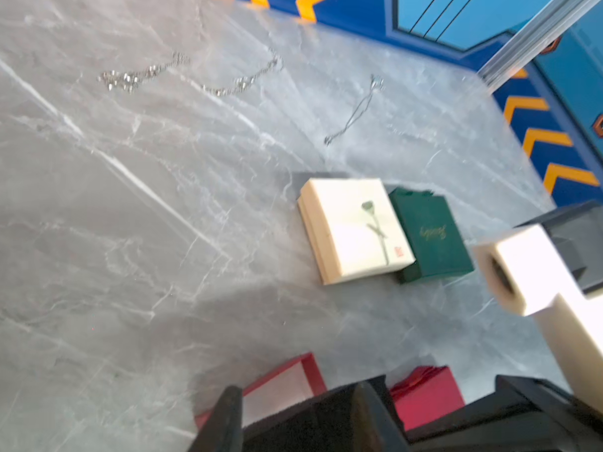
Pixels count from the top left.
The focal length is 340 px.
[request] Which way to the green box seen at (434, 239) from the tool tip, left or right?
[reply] Right
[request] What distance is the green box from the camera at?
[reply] 13.7in
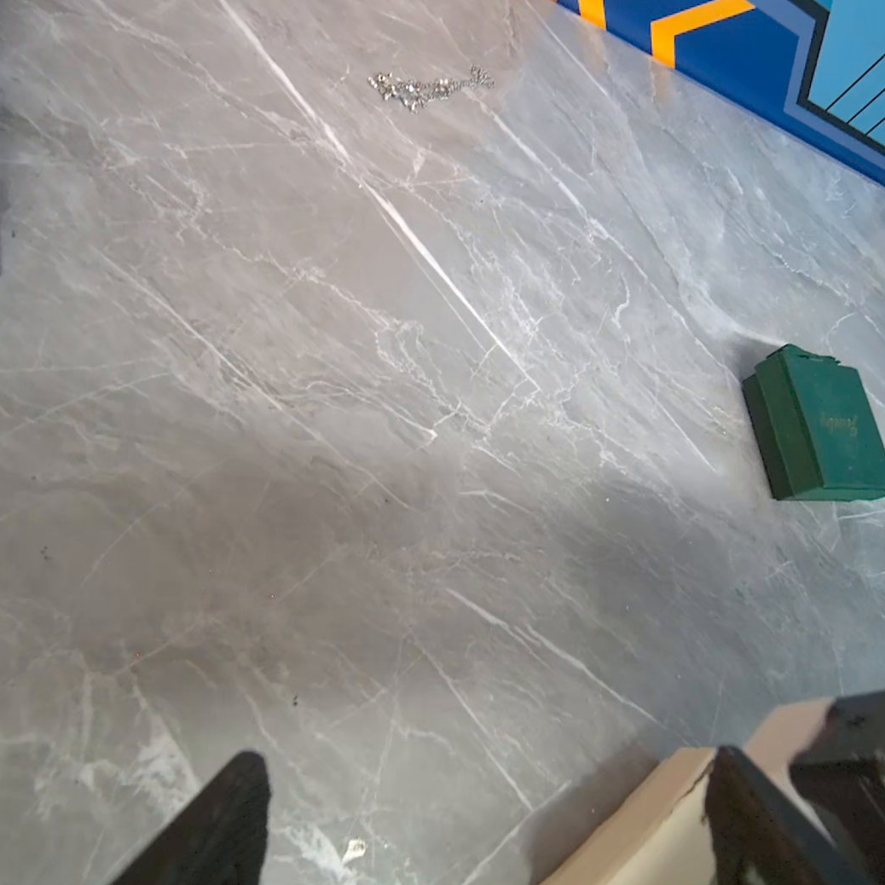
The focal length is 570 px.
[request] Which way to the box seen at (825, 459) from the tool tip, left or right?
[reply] Right
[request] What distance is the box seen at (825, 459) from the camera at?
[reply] 13.6in
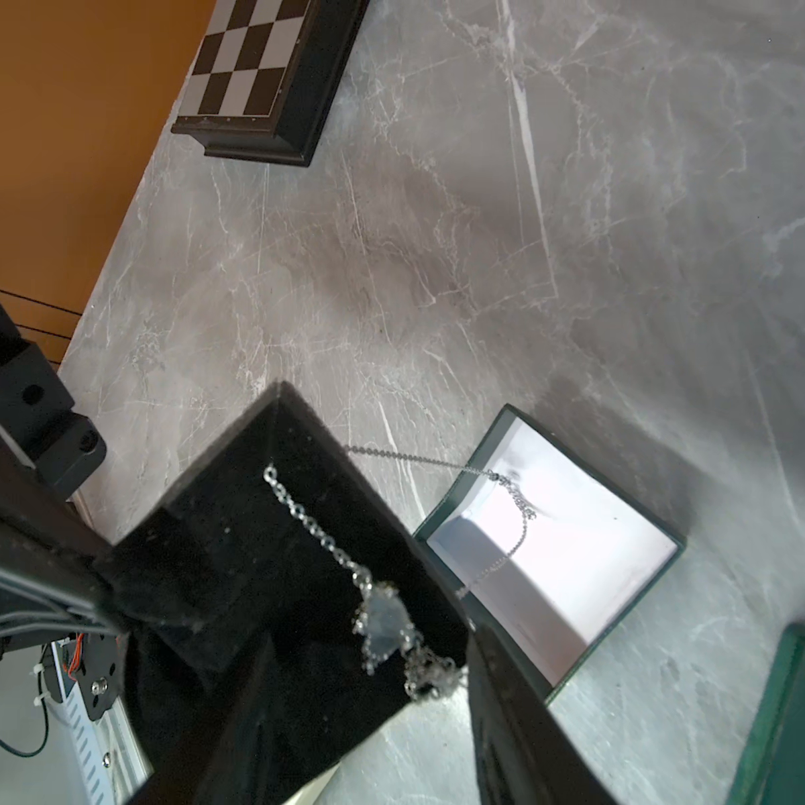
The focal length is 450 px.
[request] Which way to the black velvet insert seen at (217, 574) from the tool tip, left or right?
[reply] Left
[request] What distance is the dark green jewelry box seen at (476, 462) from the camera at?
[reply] 9.1in
